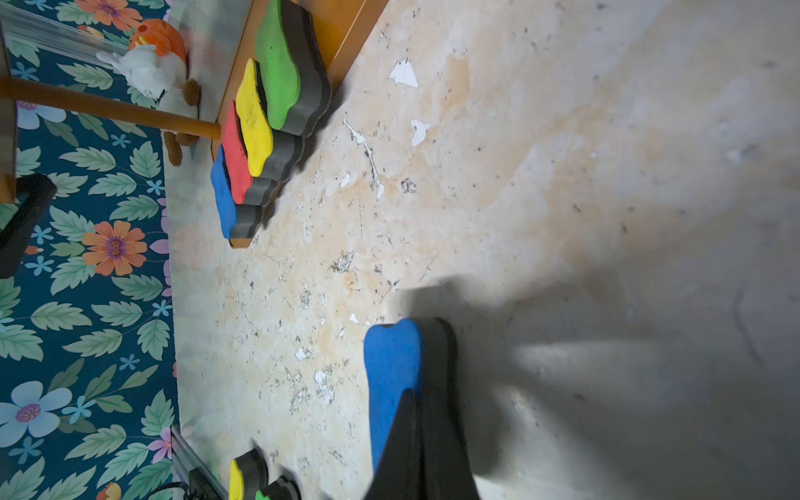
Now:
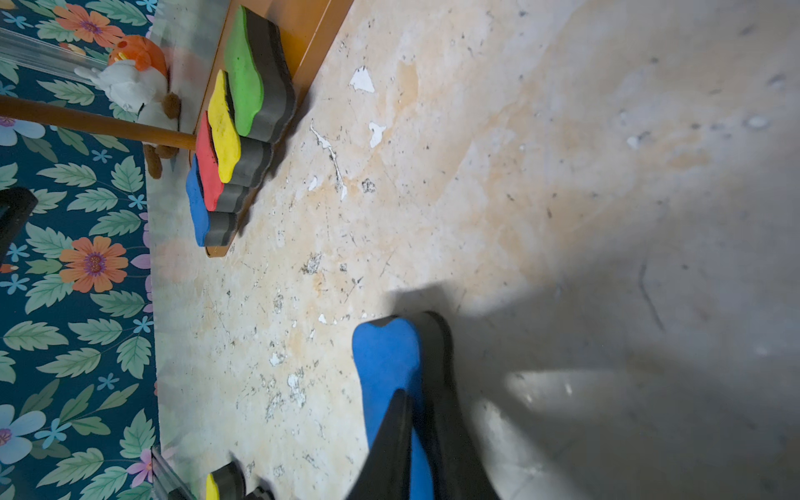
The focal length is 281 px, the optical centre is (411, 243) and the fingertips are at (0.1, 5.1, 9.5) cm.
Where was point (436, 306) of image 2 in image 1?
[483, 316]
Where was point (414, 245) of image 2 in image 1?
[460, 251]
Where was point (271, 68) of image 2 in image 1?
[306, 58]
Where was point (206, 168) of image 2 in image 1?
[234, 161]
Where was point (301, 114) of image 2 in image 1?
[333, 107]
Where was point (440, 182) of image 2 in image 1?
[492, 186]
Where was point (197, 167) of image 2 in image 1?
[223, 158]
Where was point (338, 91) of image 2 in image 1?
[376, 84]
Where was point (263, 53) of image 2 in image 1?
[298, 42]
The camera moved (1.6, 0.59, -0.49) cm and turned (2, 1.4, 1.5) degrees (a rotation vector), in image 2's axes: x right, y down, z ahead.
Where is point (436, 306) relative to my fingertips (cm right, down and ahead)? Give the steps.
In image 1: (483, 316)
Lens distortion: small
Without the rotation = (483, 316) rotated by (-2, -1.4, -1.5) degrees = (478, 324)
Shift in x = 478 - 436 = 42 px
Pixels from centre = 478 - 411 = 67 px
Depth = (focal length * move right - pixels from centre * move ahead) / shift = (281 * 1.6 - 67 * (-0.49)) / 42 = (449.6 - (-32.83)) / 42 = 482.43 / 42 = 11.5 cm
Right of the camera ~ 1.0 cm
Down from the camera ~ 2.4 cm
Offset = (right, down, depth) - fingertips = (1.0, 2.4, 11.5) - (0.1, 5.1, 9.5) = (0.9, -2.7, 2.0) cm
Between the fingers? no
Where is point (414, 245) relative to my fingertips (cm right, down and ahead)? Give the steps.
In image 1: (460, 251)
Lens distortion: small
Without the rotation = (460, 251) rotated by (-2, -1.4, -1.5) degrees = (453, 260)
Shift in x = 453 - 414 = 39 px
Pixels from centre = 453 - 411 = 42 px
Depth = (focal length * move right - pixels from centre * move ahead) / shift = (281 * 1.6 - 42 * (-0.49)) / 39 = (449.6 - (-20.58)) / 39 = 470.18 / 39 = 12.1 cm
Right of the camera = (x - centre x) * depth / focal length = (414 - 411) * 12.1 / 281 = 0.1 cm
Down from the camera = (y - centre y) * depth / focal length = (245 - 243) * 12.1 / 281 = 0.1 cm
Offset = (right, down, depth) - fingertips = (0.1, 0.1, 12.1) - (0.1, 5.1, 9.5) = (0.0, -5.0, 2.6) cm
Between the fingers? no
